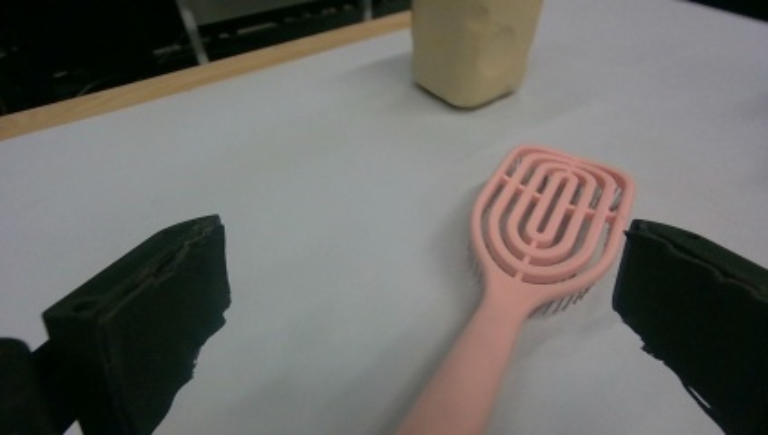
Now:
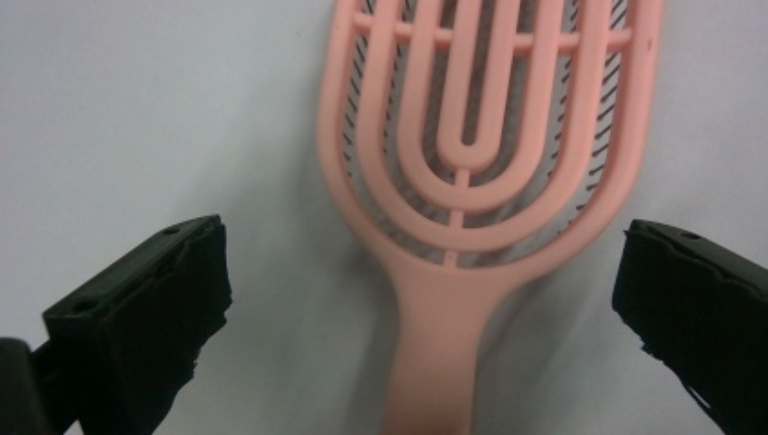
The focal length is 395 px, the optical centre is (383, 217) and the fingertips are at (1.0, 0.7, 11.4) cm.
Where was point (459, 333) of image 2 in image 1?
[515, 309]
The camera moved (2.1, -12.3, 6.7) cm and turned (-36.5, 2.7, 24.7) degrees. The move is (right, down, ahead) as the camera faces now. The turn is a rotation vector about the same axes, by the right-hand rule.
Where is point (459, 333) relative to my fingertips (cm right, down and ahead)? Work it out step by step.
In image 1: (515, 309)
Lens distortion: small
With the camera's turn undone = (515, 309) rotated by (36.5, -2.7, -24.7) degrees = (478, -14)
Parallax in y = -14 - 333 = -347 px
Pixels from centre = -14 - 217 = -231 px
Depth = (focal length * move down - pixels from centre * move ahead) / parallax = (395 * (-12.3) - (-231) * 6.7) / (-347) = (-4858.5 - (-1547.7)) / (-347) = -3310.8 / (-347) = 9.5 cm
Right of the camera = (x - centre x) * depth / focal length = (459 - 383) * 9.5 / 395 = 1.8 cm
Down from the camera = (y - centre y) * depth / focal length = (333 - 217) * 9.5 / 395 = 2.8 cm
From the fingertips = (right, down, depth) - fingertips = (1.8, 2.8, 9.5) - (1.0, 0.7, 11.4) = (0.8, 2.1, -1.9) cm
Would the fingertips close on that exact spot? maybe
